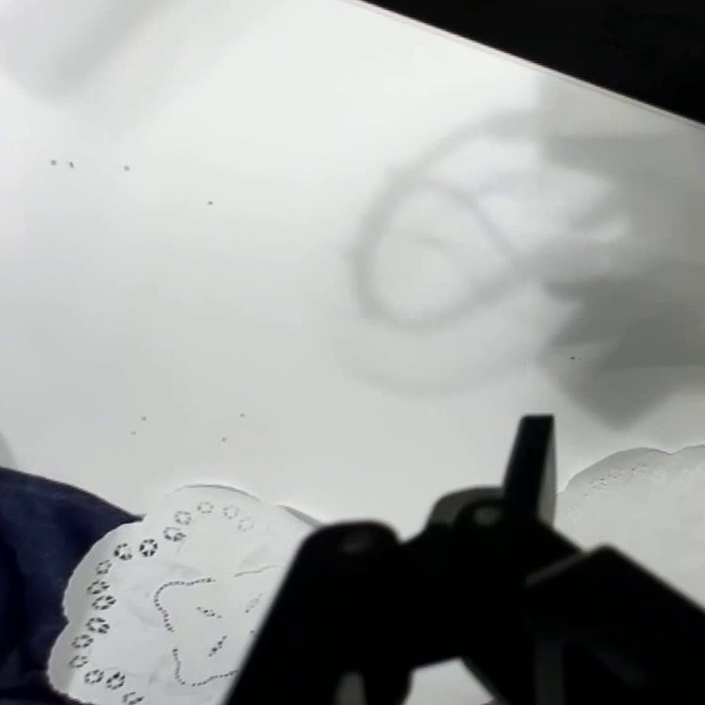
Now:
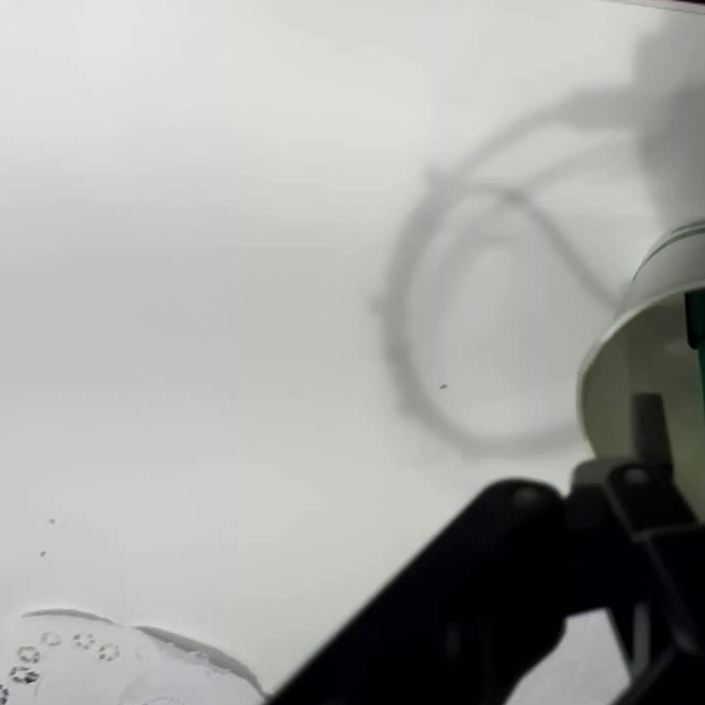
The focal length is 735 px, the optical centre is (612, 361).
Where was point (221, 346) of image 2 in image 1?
[425, 307]
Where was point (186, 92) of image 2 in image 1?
[464, 144]
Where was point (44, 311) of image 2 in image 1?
[305, 263]
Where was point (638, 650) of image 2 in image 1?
on the gripper
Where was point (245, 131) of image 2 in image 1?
[494, 174]
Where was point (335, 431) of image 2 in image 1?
[485, 376]
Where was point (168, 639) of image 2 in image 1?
[300, 516]
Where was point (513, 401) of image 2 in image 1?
[613, 373]
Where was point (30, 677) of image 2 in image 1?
[178, 536]
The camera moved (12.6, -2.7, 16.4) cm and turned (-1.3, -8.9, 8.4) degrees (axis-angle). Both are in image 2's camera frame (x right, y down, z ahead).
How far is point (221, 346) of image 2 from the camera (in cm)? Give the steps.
In image 1: (425, 307)
Lens distortion: small
Without the rotation = (425, 307) rotated by (1.3, 8.9, -8.4) degrees = (535, 311)
Disparity in x = 535 - 221 = 314 px
Pixels from centre = 535 - 612 = -77 px
Depth = (focal length * move right - pixels from centre * move ahead) / disparity = (735 * 12.6 - (-77) * 16.4) / 314 = (9261 - (-1262.8)) / 314 = 10523.8 / 314 = 33.5 cm
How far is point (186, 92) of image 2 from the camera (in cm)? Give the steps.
In image 1: (464, 144)
Lens distortion: small
Without the rotation = (464, 144) rotated by (1.3, 8.9, -8.4) degrees = (548, 146)
Disparity in x = 548 - 186 = 362 px
Pixels from centre = 548 - 612 = -64 px
Depth = (focal length * move right - pixels from centre * move ahead) / disparity = (735 * 12.6 - (-64) * 16.4) / 362 = (9261 - (-1049.6)) / 362 = 10310.6 / 362 = 28.5 cm
